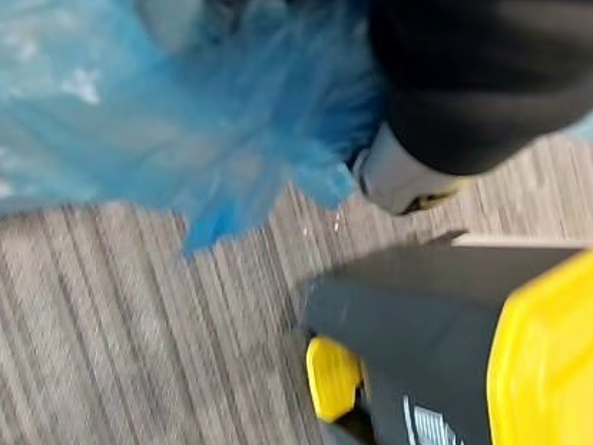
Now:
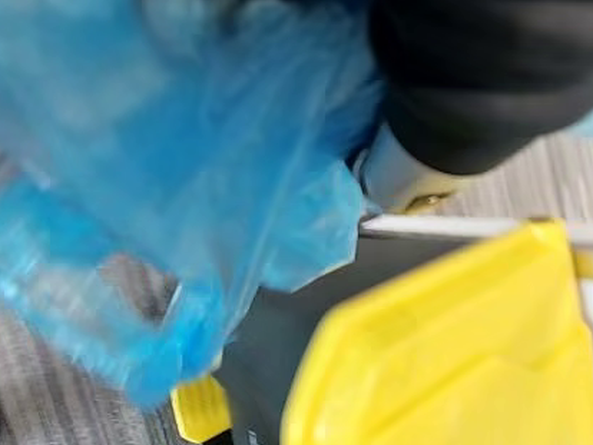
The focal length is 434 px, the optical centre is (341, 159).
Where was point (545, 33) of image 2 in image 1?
on the gripper
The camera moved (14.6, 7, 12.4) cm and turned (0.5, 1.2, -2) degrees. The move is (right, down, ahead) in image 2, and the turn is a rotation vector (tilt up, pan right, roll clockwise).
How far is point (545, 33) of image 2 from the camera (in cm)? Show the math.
Same point in image 1: it moves with the camera, so can't triangulate
Estimated depth: about 5.0 cm
